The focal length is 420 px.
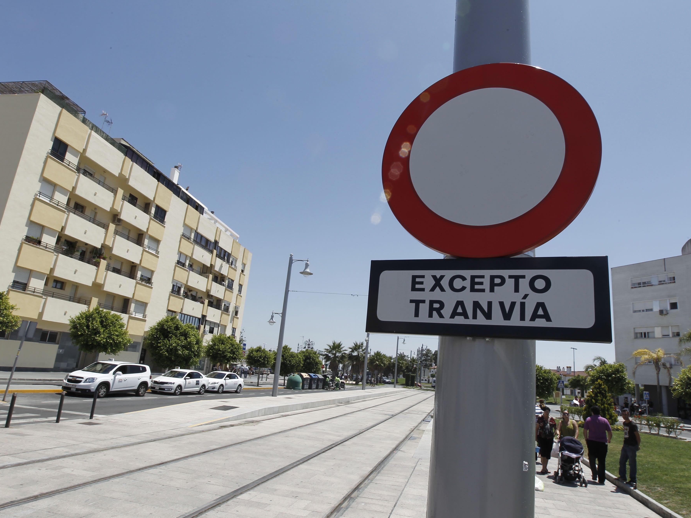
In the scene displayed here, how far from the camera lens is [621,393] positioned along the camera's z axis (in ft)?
101

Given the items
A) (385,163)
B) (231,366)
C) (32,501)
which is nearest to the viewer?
(385,163)

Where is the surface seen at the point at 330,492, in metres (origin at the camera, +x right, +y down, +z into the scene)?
(-0.22, 3.73, 6.75)

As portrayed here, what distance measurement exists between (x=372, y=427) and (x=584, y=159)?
15504 mm

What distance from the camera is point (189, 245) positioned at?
1805 inches

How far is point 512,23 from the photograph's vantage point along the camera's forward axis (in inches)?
86.7

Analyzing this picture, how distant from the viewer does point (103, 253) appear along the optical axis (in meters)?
34.7

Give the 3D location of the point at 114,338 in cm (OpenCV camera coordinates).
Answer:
(-1548, 535, 2905)

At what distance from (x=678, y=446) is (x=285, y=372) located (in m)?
40.7

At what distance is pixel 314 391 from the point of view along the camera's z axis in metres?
38.6

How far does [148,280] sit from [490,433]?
42.6 m

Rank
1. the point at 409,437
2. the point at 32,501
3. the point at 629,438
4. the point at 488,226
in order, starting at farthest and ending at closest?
1. the point at 409,437
2. the point at 629,438
3. the point at 32,501
4. the point at 488,226

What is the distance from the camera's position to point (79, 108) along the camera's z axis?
1341 inches

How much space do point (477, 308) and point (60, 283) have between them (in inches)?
1418

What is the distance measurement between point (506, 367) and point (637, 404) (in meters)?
48.6

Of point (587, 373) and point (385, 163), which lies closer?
point (385, 163)

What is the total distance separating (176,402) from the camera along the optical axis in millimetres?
19420

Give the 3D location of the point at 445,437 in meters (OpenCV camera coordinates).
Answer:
(0.43, 0.76, 1.79)

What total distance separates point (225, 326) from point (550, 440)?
49.1m

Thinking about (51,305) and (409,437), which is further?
(51,305)

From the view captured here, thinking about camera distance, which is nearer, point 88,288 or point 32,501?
point 32,501

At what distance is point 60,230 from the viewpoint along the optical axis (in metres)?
29.8

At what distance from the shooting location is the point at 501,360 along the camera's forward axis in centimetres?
177
